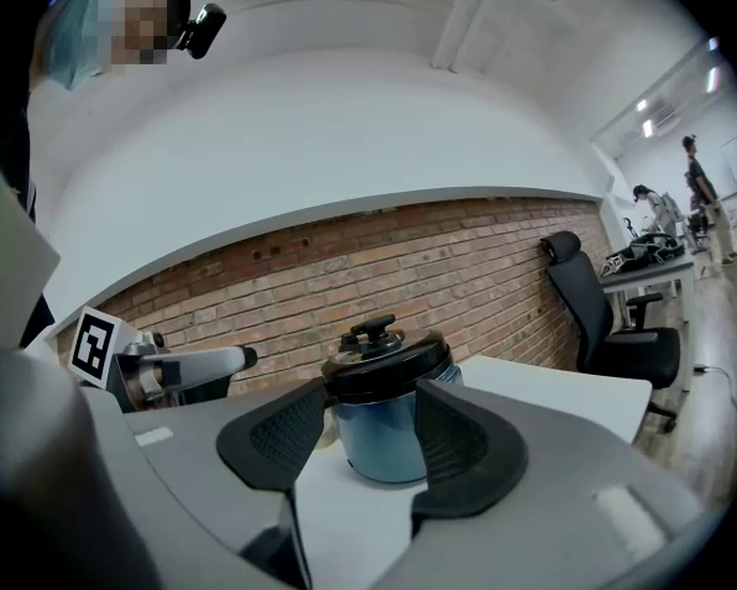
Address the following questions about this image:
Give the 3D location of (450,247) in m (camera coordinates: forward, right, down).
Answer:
(0.760, 0.357, -0.203)

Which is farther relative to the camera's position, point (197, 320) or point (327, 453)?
point (197, 320)

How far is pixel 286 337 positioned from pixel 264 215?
0.417 m

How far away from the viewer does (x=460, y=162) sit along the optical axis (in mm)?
680

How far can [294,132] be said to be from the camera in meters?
0.590

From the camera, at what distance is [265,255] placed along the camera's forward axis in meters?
0.652

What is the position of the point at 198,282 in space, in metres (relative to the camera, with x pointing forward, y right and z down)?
(0.600, -0.689, -0.047)

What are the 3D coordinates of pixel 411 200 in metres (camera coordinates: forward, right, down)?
(0.692, 0.172, -0.376)

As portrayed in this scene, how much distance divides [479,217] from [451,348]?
648 millimetres

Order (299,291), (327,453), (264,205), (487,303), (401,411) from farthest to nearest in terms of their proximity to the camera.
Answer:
(487,303), (299,291), (264,205), (327,453), (401,411)

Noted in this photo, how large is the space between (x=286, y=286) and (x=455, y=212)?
31.97 inches

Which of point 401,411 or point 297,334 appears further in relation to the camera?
point 297,334

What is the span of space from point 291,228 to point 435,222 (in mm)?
613

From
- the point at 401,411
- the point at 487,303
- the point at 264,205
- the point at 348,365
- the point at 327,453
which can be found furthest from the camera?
the point at 487,303

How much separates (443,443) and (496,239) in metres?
1.015

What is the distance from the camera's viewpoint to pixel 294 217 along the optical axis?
1.903 ft

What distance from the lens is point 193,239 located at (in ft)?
1.575

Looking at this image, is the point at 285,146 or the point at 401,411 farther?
the point at 285,146

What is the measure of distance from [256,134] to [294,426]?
989mm

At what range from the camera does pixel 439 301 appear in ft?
2.345

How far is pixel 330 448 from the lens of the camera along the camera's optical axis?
15.11 inches

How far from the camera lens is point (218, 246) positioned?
575 mm

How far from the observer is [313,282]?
2.172ft
